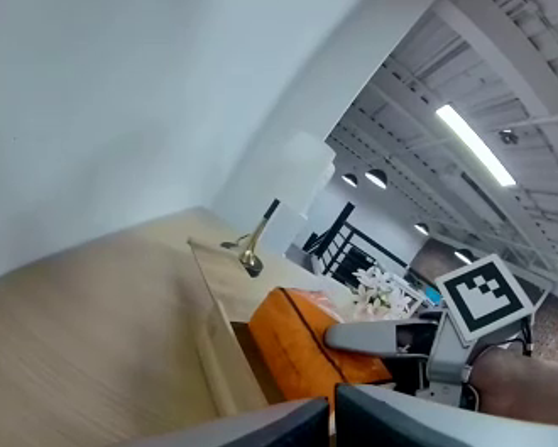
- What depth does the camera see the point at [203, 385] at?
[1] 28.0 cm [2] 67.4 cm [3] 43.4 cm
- 1
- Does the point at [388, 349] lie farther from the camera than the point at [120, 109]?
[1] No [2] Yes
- 1
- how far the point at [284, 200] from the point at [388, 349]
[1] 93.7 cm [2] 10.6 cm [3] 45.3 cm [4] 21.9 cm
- 3
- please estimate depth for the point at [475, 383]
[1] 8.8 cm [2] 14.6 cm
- 2
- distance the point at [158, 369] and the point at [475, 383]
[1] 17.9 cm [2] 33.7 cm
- 2
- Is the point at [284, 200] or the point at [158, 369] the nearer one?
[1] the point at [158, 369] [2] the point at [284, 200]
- 1
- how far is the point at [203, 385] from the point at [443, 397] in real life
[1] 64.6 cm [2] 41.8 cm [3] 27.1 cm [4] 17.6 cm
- 3
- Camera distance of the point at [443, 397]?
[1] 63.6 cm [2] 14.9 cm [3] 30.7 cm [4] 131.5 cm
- 2
